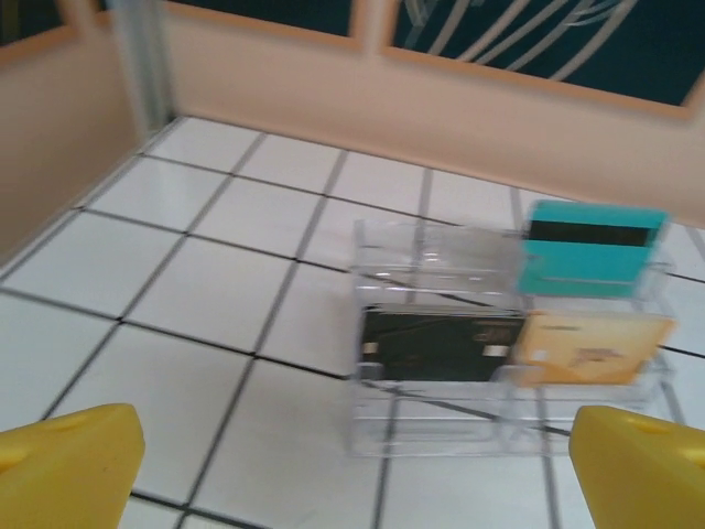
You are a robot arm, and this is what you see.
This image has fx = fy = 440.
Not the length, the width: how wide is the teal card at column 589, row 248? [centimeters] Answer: About 5.6 cm.
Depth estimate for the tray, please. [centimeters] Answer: 27.7 cm or so.
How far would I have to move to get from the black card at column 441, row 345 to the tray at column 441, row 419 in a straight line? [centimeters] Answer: Close to 6.1 cm.
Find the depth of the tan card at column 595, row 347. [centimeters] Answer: 25.3 cm or so.
